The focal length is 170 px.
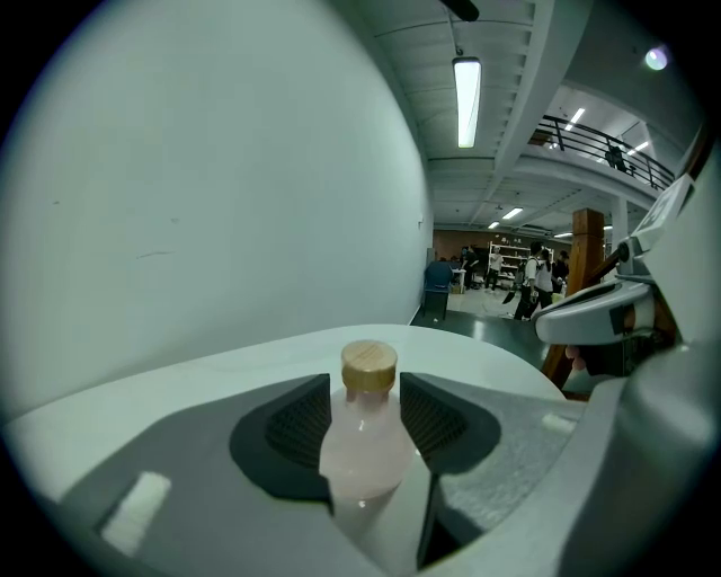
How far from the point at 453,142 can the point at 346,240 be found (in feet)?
8.23

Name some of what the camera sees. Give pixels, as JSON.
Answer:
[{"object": "cap", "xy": [368, 366]}]

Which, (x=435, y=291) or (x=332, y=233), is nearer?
(x=332, y=233)

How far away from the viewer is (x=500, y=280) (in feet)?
13.36

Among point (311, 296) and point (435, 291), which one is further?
point (435, 291)

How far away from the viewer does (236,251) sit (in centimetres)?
27.0

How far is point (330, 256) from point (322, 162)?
291 millimetres

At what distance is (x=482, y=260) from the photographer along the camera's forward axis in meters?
3.88

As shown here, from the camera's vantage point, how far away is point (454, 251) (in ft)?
13.41

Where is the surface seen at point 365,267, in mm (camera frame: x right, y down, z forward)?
(14, -102, 764)

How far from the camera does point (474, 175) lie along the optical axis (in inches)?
92.80

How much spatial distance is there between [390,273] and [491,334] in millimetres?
1706

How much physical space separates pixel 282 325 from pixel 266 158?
38.0cm

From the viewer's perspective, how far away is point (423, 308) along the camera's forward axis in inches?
98.18

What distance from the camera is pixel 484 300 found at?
3510mm

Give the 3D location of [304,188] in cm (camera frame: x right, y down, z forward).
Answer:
(-15.1, -26.6, 39.5)

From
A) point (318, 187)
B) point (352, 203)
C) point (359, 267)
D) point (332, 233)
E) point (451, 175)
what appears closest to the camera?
point (318, 187)

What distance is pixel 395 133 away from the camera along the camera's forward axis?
948 mm
